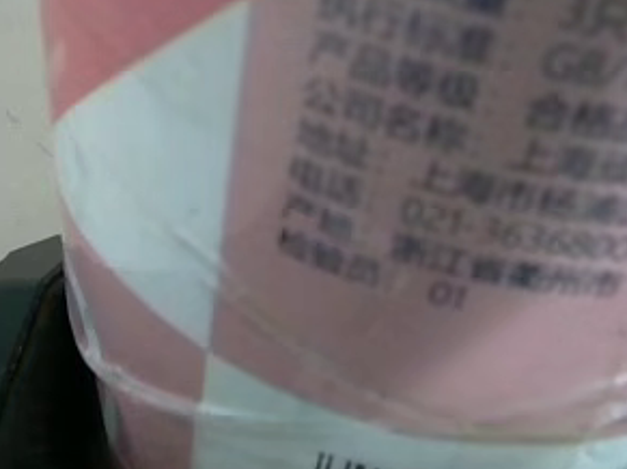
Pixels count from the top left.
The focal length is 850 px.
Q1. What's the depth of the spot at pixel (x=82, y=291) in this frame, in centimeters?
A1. 6.4 cm

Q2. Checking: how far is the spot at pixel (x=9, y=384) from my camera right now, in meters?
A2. 0.064 m

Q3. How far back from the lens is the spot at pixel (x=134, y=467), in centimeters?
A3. 6.7 cm

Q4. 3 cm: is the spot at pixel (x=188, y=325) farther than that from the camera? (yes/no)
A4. Yes

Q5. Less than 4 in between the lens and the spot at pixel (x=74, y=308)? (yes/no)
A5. Yes

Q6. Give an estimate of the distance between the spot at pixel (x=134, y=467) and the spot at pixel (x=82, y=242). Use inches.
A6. 0.8 in

